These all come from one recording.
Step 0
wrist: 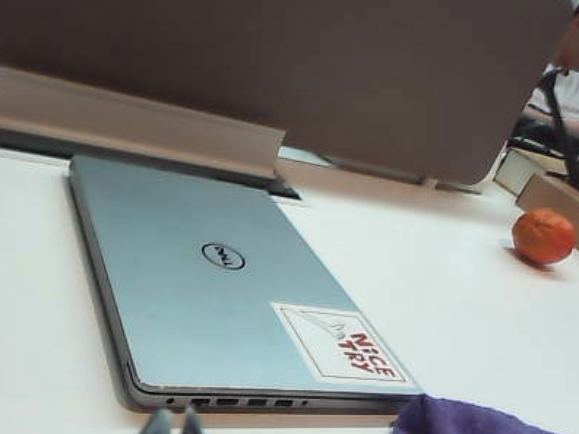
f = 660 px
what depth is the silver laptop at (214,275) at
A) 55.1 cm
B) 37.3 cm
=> A
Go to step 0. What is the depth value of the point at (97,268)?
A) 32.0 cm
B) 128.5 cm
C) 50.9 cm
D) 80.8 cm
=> C
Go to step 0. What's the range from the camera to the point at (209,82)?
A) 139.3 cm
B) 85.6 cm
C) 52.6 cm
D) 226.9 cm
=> B
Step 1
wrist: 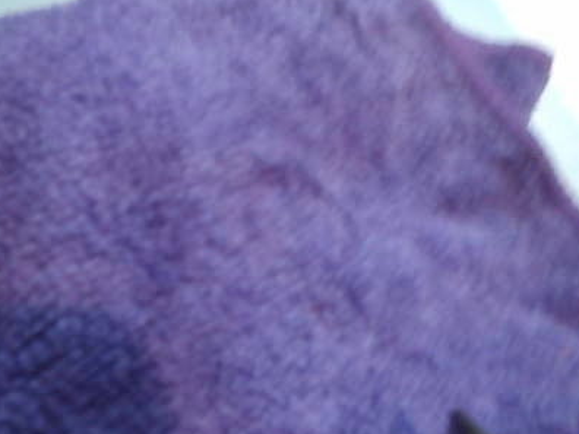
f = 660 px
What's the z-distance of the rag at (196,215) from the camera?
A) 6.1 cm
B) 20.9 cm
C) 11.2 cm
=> C
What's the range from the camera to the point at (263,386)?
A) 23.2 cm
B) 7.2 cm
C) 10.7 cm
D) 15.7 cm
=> C
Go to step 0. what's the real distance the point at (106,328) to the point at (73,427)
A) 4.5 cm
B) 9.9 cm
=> B
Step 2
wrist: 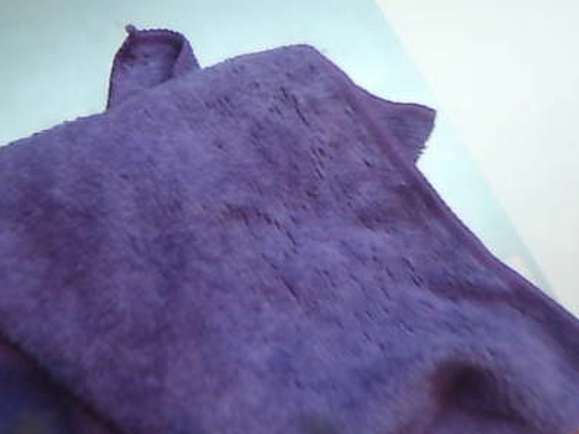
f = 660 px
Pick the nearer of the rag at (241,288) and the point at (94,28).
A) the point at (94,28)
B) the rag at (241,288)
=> B
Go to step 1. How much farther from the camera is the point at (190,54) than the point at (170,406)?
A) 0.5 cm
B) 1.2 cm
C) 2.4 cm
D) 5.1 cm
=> C
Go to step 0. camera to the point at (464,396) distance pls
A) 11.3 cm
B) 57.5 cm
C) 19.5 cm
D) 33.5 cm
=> B
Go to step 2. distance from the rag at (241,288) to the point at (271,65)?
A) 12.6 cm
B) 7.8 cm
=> B
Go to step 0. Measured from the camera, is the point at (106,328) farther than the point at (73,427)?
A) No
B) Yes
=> B
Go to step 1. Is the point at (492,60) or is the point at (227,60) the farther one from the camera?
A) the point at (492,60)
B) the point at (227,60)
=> A
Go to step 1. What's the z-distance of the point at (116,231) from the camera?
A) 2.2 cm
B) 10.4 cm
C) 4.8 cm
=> B
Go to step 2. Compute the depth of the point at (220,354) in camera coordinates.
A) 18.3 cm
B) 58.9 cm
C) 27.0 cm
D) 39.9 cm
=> A
